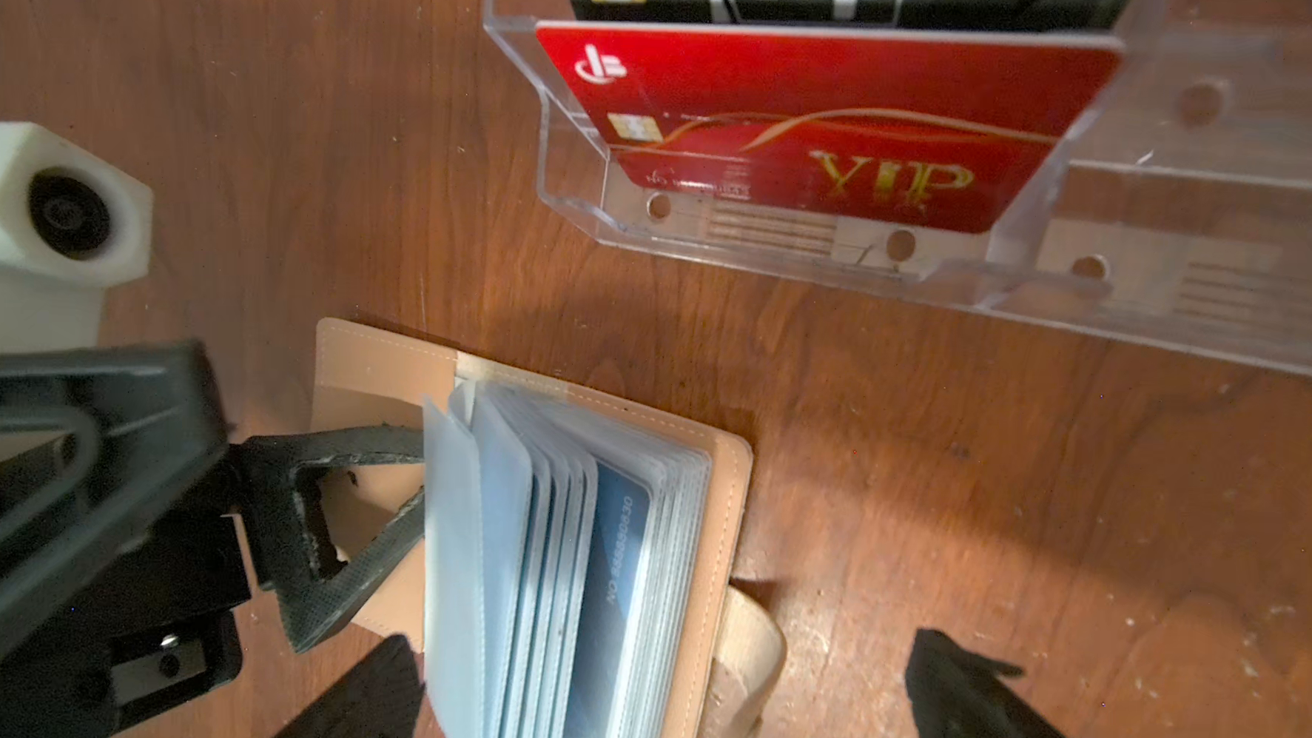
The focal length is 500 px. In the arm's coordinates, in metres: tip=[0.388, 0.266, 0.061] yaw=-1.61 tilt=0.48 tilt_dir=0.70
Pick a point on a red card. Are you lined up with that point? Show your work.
Red card: pixel (886, 126)
Going straight down, the gripper lands at: (722, 563)
Error right in the picture ≈ 0.033 m
Error up in the picture ≈ 0.090 m
Picture right, in the arm's axes = (cos(yaw), sin(yaw)) = (cos(-1.61), sin(-1.61)) = (-0.039, -0.999)
Picture up, in the arm's axes = (-sin(yaw), cos(yaw)) = (0.999, -0.039)
Move = error right × picture right + error up × picture up = 0.033 × (-0.039, -0.999) + 0.090 × (0.999, -0.039) = (0.089, -0.036) m
Target = tip + move = (0.388, 0.266) + (0.089, -0.036) = (0.477, 0.230) m
Distance to move = √(0.089² + (-0.036)²) = 0.096 m
Lined up (within 0.02 m)? 0.096 ≥ 0.02, so no
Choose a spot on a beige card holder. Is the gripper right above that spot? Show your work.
Beige card holder: pixel (377, 370)
Going straight down, the gripper lands at: (722, 563)
Error right in the picture ≈ -0.129 m
Error up in the picture ≈ 0.043 m
Picture right, in the arm's axes = (cos(yaw), sin(yaw)) = (cos(-1.61), sin(-1.61)) = (-0.039, -0.999)
Picture up, in the arm's axes = (-sin(yaw), cos(yaw)) = (0.999, -0.039)
Move = error right × picture right + error up × picture up = -0.129 × (-0.039, -0.999) + 0.043 × (0.999, -0.039) = (0.048, 0.127) m
Target = tip + move = (0.388, 0.266) + (0.048, 0.127) = (0.436, 0.393) m
Distance to move = √(0.048² + 0.127²) = 0.136 m
Lined up (within 0.02 m)? 0.136 ≥ 0.02, so no
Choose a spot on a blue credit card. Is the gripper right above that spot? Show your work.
Blue credit card: pixel (619, 511)
Going straight down, the gripper lands at: (722, 563)
Error right in the picture ≈ -0.021 m
Error up in the picture ≈ 0.018 m
Picture right, in the arm's axes = (cos(yaw), sin(yaw)) = (cos(-1.61), sin(-1.61)) = (-0.039, -0.999)
Picture up, in the arm's axes = (-sin(yaw), cos(yaw)) = (0.999, -0.039)
Move = error right × picture right + error up × picture up = -0.021 × (-0.039, -0.999) + 0.018 × (0.999, -0.039) = (0.019, 0.020) m
Target = tip + move = (0.388, 0.266) + (0.019, 0.020) = (0.407, 0.286) m
Distance to move = √(0.019² + 0.020²) = 0.028 m
Lined up (within 0.02 m)? 0.028 ≥ 0.02, so no
